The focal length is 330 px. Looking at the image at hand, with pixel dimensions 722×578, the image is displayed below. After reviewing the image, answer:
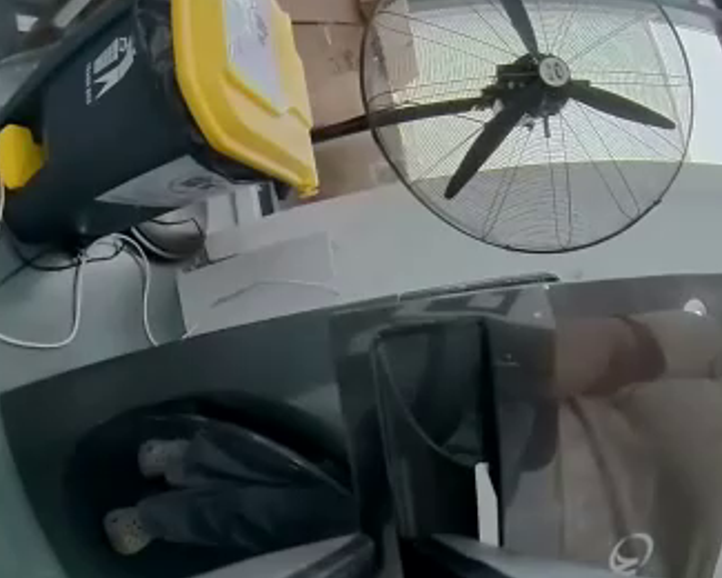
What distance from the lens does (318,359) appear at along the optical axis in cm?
26.8

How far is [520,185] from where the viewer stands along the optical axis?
0.77 m

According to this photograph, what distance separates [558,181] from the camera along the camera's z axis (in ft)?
2.47

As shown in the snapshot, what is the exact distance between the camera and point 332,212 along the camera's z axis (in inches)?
42.49

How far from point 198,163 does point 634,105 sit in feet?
2.90

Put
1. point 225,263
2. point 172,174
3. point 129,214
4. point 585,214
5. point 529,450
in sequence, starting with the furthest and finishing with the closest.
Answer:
point 225,263 > point 585,214 > point 129,214 > point 172,174 > point 529,450

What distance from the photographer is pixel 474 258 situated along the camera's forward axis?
3.237ft

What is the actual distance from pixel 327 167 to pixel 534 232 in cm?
129.7

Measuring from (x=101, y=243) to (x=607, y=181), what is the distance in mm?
1224

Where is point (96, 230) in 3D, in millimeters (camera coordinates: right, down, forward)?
(-558, -152, 645)

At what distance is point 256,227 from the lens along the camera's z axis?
1.12 meters

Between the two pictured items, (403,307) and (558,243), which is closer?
(403,307)

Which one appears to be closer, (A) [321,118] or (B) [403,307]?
(B) [403,307]

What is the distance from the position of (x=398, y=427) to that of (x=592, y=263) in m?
1.09

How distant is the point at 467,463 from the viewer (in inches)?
3.69

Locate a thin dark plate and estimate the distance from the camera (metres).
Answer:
(400,459), 0.096 metres

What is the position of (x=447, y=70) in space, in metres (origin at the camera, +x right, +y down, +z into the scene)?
(0.202, -0.561, 0.802)

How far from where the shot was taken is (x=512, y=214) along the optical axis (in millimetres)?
762
